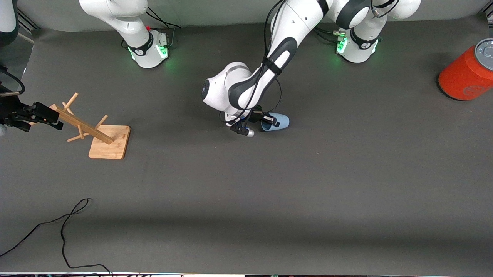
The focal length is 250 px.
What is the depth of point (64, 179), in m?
1.085
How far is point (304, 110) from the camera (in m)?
1.148
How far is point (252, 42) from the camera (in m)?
1.285
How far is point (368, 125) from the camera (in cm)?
110.8
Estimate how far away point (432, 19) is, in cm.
129.4
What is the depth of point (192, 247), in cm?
96.8
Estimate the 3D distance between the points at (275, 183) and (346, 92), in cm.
54.4
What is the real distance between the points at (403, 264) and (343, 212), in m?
0.265
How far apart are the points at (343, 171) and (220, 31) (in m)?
0.928
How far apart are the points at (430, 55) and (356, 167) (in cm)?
70.4
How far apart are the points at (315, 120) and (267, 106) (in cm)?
22.7
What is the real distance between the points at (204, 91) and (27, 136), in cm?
96.7
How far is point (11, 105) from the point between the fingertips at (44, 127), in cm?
13.2
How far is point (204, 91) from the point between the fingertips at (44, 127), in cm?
44.2
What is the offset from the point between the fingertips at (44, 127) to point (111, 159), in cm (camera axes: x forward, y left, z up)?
42.9, 5.0, -11.8
